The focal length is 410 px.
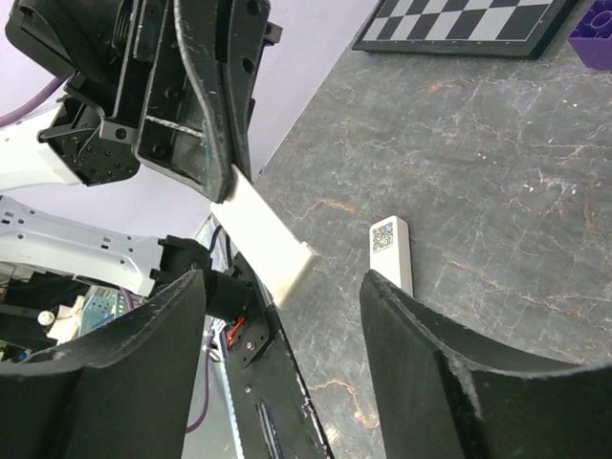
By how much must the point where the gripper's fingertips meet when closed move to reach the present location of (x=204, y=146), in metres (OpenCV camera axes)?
(-0.038, -0.055, 0.037)

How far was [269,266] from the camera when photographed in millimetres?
149

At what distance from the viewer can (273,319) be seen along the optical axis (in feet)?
1.756

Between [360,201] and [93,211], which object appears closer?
[360,201]

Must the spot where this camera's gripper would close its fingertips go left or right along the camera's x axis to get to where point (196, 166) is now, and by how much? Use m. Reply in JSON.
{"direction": "left", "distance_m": 0.043}

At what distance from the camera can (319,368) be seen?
0.437 metres

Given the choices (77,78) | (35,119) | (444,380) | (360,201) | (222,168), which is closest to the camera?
(444,380)

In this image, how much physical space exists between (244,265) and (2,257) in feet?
1.026

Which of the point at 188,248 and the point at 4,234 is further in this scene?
the point at 188,248

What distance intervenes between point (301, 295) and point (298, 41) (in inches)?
18.21

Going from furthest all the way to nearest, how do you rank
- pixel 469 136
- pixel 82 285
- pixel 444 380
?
pixel 82 285 → pixel 469 136 → pixel 444 380

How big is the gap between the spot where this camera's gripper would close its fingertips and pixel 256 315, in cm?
42.1

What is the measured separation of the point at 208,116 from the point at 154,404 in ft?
0.398

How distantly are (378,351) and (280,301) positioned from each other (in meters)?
0.037

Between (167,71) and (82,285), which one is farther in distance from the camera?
(82,285)

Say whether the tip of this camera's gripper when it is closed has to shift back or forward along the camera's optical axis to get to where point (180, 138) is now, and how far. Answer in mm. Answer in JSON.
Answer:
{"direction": "forward", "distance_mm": 57}

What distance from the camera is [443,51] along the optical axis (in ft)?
1.502

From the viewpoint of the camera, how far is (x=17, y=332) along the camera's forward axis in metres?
1.291

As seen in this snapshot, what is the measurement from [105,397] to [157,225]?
2.671ft

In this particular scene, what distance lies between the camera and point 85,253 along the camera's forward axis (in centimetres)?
46.1

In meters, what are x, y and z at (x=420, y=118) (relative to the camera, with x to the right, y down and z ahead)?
(0.129, -0.126, 0.475)

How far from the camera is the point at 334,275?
480 mm

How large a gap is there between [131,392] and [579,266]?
30.2 centimetres

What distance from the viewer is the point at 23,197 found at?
0.712 meters

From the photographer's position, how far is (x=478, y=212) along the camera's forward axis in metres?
0.366

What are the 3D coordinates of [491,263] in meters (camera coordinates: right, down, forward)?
(0.149, 0.027, 0.337)

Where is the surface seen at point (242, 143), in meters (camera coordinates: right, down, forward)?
(-0.027, -0.037, 0.176)
